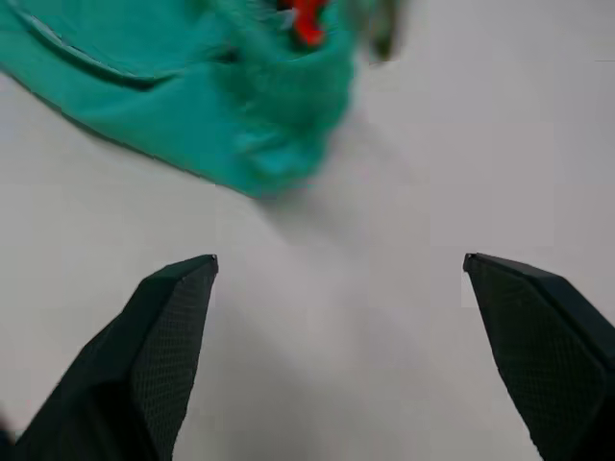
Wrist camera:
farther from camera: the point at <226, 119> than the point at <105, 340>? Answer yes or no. yes
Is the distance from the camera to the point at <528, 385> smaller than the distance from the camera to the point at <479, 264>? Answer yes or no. yes
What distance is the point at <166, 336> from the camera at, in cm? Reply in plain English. The camera is separated from the point at <166, 336> by 6.9 cm.
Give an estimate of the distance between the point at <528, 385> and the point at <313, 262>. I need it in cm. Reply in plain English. The point at <528, 385> and the point at <313, 262> are 11.6 cm apart.
